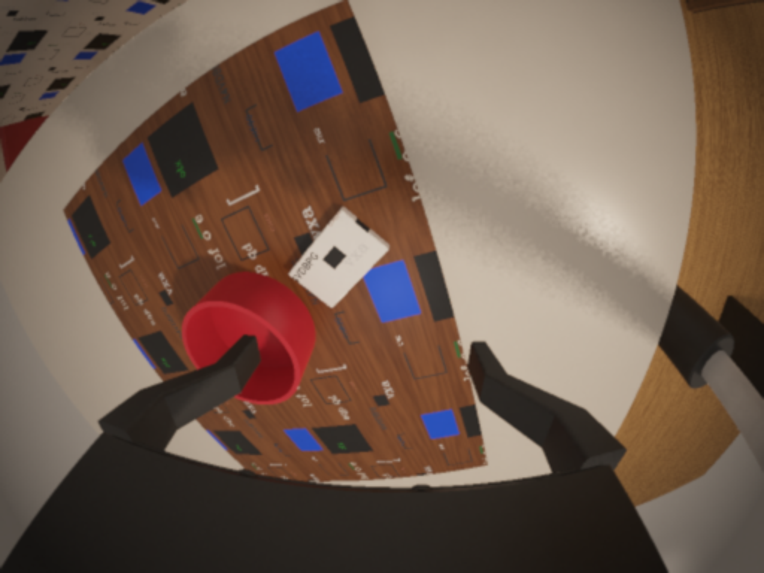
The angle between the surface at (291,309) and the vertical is 0 degrees.
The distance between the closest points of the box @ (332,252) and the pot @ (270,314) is 17 mm.
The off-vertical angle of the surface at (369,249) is 90 degrees.
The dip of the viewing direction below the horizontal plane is 61 degrees.
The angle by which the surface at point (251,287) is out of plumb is 0 degrees.
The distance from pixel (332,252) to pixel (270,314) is 63 mm.
